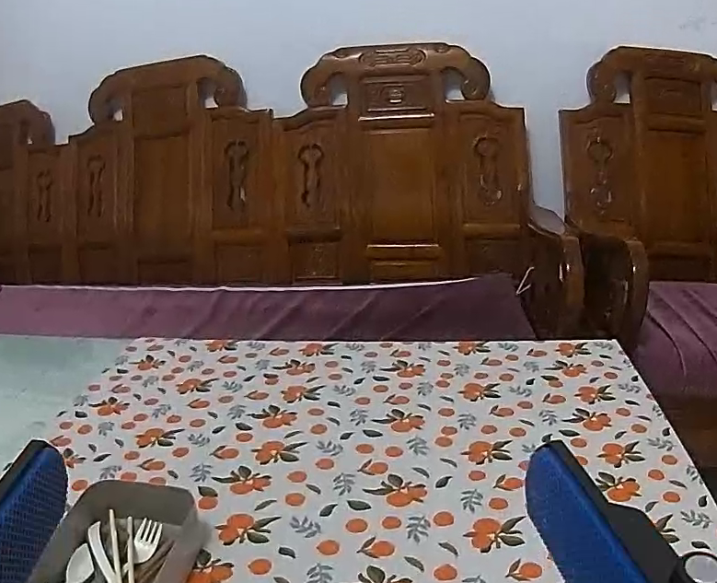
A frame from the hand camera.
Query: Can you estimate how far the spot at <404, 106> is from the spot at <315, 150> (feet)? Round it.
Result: About 1 foot.
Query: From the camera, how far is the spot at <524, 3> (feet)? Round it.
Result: About 5 feet.
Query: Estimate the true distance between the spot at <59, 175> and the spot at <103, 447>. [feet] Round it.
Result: About 4 feet.
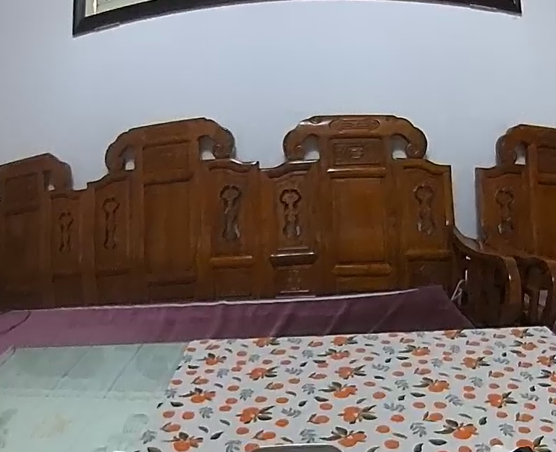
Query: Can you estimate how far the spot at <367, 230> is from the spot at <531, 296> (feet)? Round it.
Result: About 2 feet.
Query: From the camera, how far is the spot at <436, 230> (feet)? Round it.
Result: About 5 feet.
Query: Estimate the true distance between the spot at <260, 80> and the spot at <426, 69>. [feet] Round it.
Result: About 2 feet.
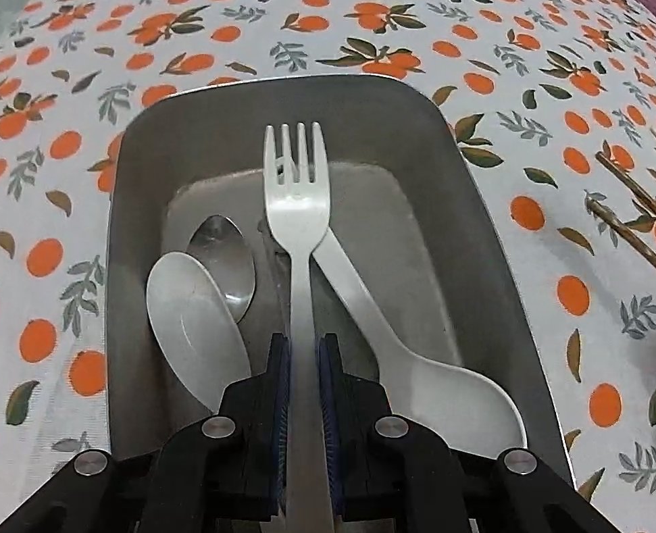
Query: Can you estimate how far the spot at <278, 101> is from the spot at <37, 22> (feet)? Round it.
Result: About 1 foot.
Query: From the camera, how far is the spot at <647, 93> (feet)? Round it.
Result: About 1 foot.
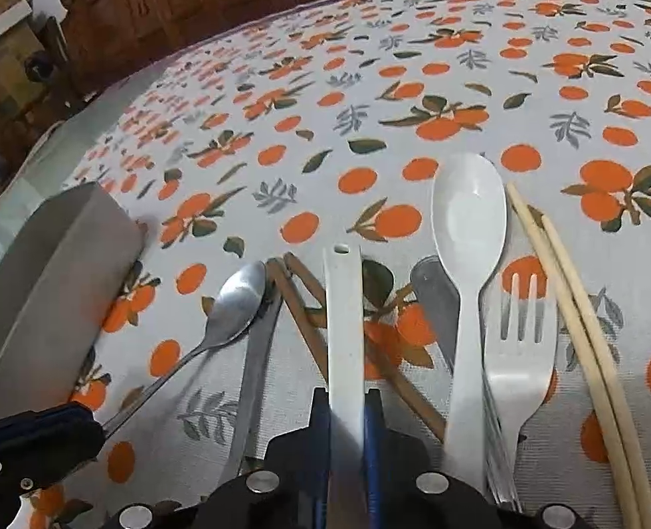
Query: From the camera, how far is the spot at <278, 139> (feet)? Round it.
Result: About 1 foot.
